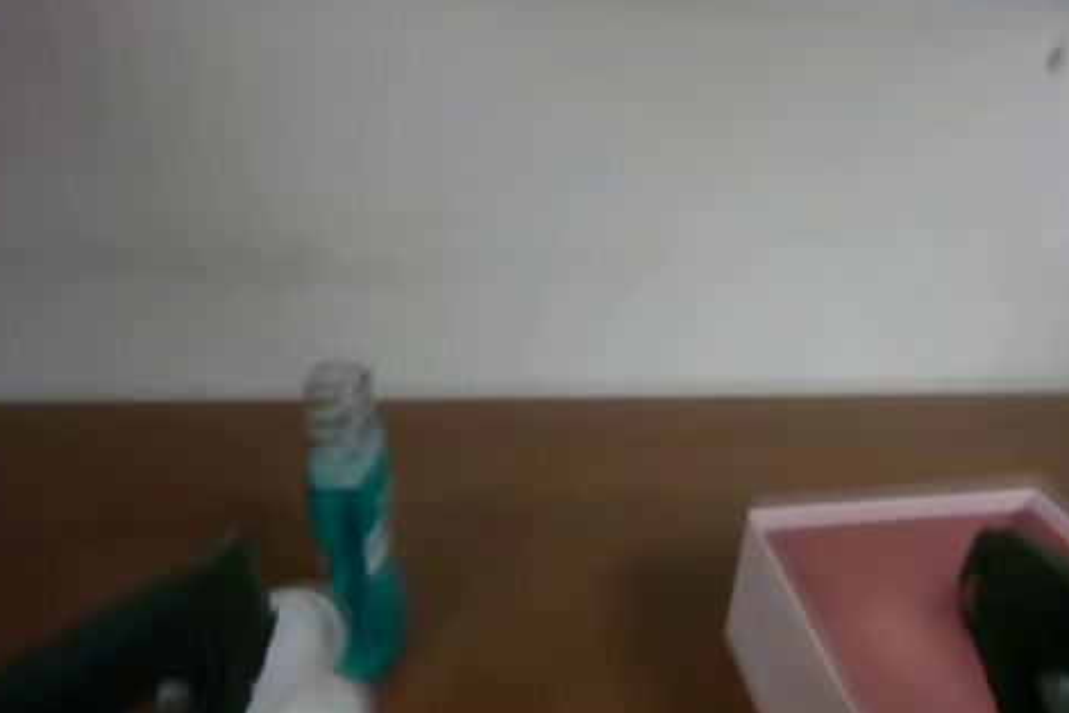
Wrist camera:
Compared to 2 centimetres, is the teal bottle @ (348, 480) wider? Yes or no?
Yes
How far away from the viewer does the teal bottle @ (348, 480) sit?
353 millimetres
